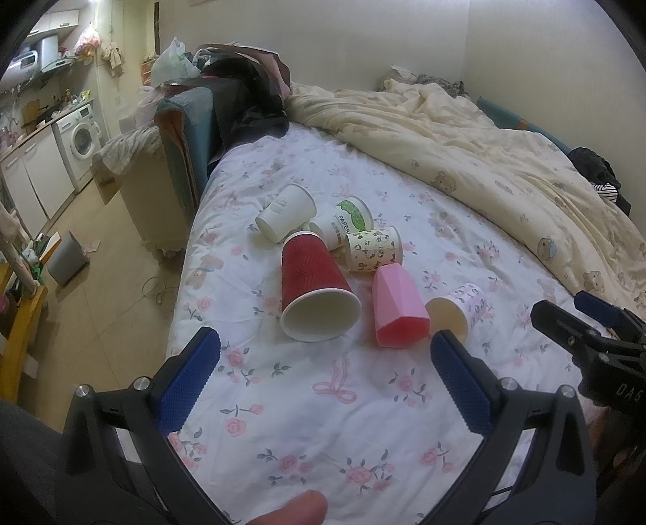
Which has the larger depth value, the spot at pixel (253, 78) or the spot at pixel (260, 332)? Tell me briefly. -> Probably the spot at pixel (253, 78).
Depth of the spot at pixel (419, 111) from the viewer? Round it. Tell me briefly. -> Roughly 100 centimetres.
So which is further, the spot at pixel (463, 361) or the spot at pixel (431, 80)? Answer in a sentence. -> The more distant is the spot at pixel (431, 80).
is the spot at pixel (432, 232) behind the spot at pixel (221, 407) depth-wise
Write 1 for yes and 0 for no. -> 1
